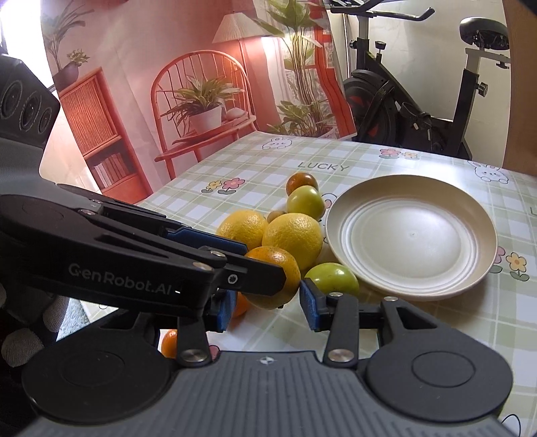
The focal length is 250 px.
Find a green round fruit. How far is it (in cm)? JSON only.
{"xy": [306, 201], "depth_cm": 27.5}
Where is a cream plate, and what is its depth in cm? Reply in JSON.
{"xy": [415, 237], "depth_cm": 23.3}
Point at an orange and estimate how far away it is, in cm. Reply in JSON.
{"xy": [267, 254], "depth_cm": 14.3}
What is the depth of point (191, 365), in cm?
5.3
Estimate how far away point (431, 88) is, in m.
0.956
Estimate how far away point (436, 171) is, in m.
0.328
